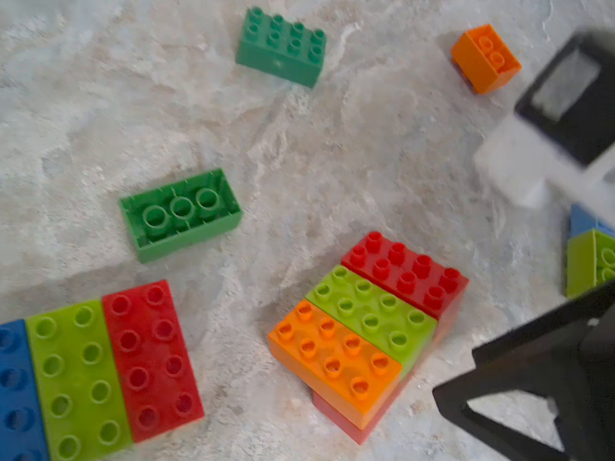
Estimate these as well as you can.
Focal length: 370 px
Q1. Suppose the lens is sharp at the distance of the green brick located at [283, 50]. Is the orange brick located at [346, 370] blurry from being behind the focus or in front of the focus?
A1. in front of the focus

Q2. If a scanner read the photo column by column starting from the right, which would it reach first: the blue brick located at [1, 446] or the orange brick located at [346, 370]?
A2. the orange brick

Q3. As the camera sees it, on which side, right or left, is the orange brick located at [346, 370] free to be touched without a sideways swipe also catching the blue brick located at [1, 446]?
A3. right

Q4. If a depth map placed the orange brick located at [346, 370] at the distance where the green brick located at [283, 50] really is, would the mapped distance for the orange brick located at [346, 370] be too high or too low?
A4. too high

